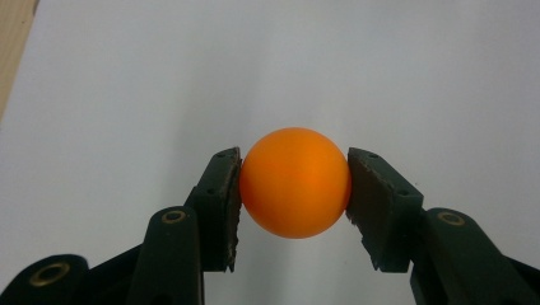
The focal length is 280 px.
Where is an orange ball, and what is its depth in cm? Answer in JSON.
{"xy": [294, 174], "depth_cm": 7.6}
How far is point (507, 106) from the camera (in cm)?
19.1
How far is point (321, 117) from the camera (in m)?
0.213
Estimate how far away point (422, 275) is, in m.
0.064
